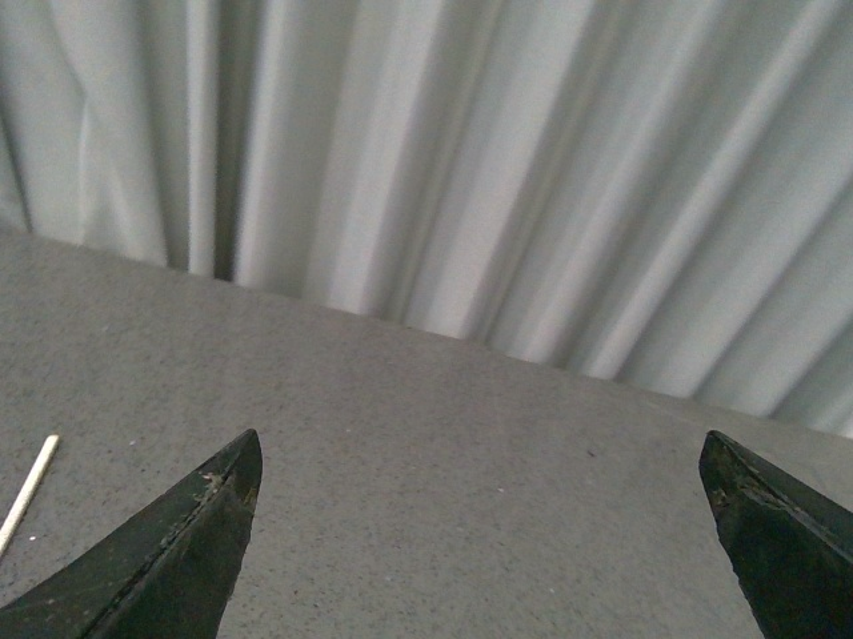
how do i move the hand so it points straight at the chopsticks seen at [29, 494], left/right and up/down 27.9 cm to the left and 20.9 cm down should do it.
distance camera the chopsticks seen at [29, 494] Estimated at 35.7 cm.
